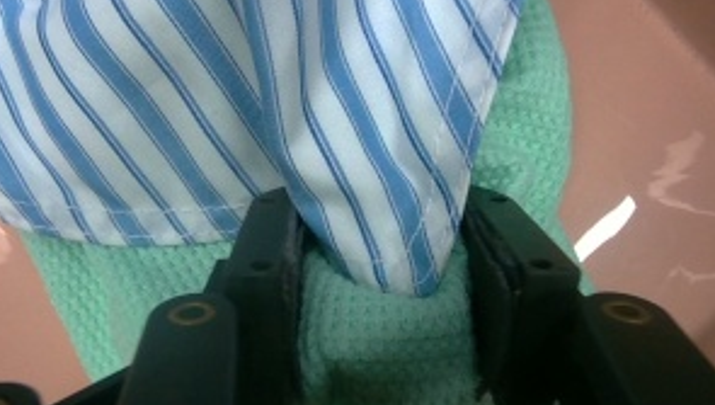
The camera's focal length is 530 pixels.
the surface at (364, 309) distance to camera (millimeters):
84
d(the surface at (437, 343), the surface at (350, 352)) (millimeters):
14
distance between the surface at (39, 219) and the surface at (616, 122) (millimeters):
120
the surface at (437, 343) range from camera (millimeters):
82
